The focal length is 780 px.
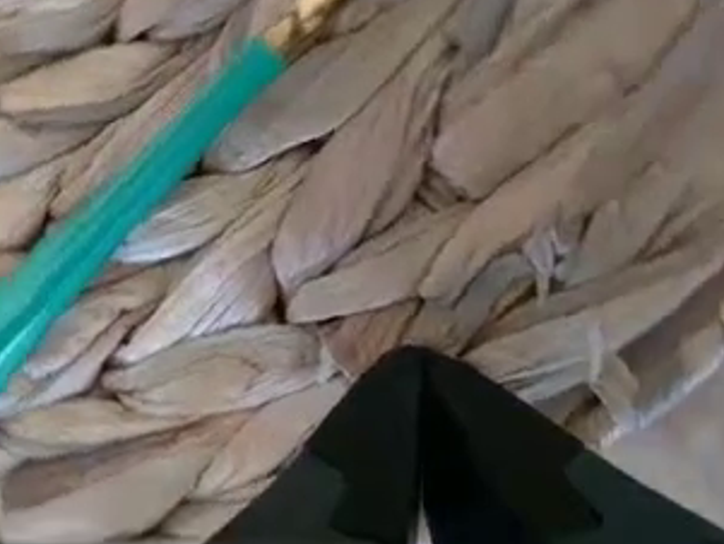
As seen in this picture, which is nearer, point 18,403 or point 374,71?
point 374,71

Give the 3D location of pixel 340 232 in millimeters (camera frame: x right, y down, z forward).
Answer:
(-3, -6, 109)

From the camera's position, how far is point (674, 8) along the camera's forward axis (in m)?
0.10

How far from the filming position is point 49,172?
0.12m

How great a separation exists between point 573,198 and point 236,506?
68 millimetres

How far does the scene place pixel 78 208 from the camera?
0.12 metres

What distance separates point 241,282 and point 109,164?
0.090 feet

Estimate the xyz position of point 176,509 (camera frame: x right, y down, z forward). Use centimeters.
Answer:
(-2.9, 3.7, 12.4)

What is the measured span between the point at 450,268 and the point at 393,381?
0.02 meters

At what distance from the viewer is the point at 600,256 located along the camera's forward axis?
0.10m

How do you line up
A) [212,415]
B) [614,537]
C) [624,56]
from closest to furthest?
[614,537] < [624,56] < [212,415]

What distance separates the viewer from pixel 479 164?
0.10 meters

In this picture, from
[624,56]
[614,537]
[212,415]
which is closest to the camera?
[614,537]

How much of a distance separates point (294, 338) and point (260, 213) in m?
0.02

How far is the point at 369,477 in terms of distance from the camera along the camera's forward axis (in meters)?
0.07

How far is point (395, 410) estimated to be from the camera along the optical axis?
8.3cm

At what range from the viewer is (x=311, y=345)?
0.373ft

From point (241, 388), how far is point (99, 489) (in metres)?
0.03

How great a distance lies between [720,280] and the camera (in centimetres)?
10.3

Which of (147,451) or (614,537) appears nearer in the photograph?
(614,537)

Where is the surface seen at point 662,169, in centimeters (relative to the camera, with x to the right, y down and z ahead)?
(3.9, -1.3, 10.1)

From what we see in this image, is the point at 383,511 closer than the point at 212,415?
Yes

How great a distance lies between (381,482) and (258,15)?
2.69 inches
